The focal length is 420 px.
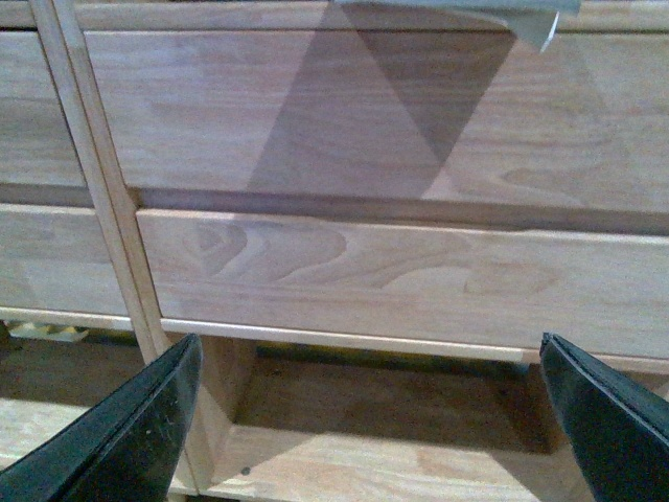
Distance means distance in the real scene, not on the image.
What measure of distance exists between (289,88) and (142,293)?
0.921 feet

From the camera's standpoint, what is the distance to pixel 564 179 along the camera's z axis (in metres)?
0.34

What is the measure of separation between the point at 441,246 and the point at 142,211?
0.29m

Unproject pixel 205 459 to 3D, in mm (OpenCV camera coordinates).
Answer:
(-202, 318, 645)

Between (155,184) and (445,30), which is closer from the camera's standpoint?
(445,30)

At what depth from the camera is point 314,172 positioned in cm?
35.6

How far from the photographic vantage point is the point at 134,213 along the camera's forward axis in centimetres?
40.2

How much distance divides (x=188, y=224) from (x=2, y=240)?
0.22m

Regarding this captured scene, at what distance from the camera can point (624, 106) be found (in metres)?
0.30

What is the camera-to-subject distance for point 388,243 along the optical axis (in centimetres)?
38.4

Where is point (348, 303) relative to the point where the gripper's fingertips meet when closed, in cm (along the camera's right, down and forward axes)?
(0.6, 2.7, 32.9)

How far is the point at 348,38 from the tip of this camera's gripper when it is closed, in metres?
0.27

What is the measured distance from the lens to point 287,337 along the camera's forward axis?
1.523ft

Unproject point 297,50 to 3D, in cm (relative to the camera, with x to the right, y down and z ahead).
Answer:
(-2.7, -15.1, 30.4)

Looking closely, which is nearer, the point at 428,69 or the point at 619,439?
the point at 619,439

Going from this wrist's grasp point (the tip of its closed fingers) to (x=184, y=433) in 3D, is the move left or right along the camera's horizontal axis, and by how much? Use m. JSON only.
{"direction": "left", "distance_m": 0.041}

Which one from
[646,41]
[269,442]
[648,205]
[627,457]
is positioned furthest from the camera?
[269,442]

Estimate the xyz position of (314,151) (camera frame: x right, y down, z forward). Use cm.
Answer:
(-1.7, -8.7, 34.6)

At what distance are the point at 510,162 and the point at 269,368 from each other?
587 millimetres

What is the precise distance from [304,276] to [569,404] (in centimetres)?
33.7

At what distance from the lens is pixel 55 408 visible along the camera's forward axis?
0.69 meters

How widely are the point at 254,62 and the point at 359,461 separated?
59.4 centimetres

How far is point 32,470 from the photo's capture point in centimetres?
6.0

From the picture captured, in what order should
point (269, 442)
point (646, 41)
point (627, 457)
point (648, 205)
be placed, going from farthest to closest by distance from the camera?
point (269, 442)
point (648, 205)
point (646, 41)
point (627, 457)

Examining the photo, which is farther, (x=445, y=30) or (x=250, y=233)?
(x=250, y=233)

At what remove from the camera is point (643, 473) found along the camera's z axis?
72 mm

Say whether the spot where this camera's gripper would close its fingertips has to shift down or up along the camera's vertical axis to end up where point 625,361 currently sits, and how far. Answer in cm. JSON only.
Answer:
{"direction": "down", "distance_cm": 8.7}
